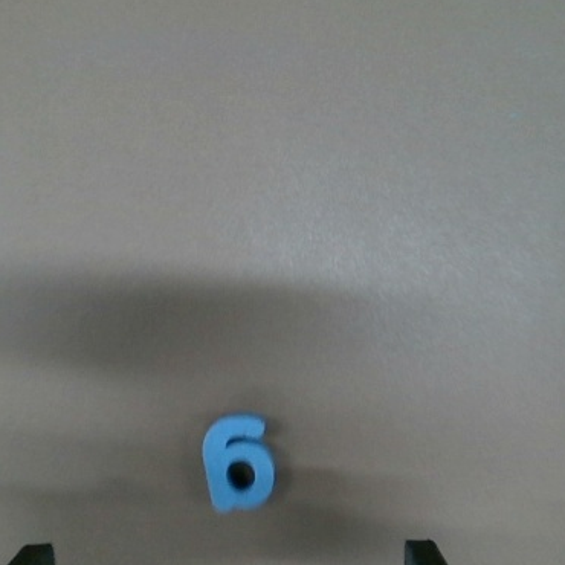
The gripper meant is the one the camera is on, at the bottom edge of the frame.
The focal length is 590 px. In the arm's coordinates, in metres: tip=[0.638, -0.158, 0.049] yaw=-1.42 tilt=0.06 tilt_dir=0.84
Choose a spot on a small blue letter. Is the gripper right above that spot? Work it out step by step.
Small blue letter: at (238, 458)
Where the gripper would land: (243, 496)
Error right in the image: about -0.001 m
Error up in the image: about 0.012 m
Image right, in the arm's axes = (cos(yaw), sin(yaw)) = (cos(-1.42), sin(-1.42)) = (0.150, -0.989)
Image up, in the arm's axes = (-sin(yaw), cos(yaw)) = (0.989, 0.150)
Move = error right * image right + error up * image up = -0.001 * (0.150, -0.989) + 0.012 * (0.989, 0.150) = (0.012, 0.003) m
Goal = tip + move = (0.638, -0.158) + (0.012, 0.003) = (0.650, -0.155) m
Distance to move = sqrt(0.012^2 + 0.003^2) = 0.012 m
Lined up (within 0.02 m)? 0.012 < 0.02, so yes
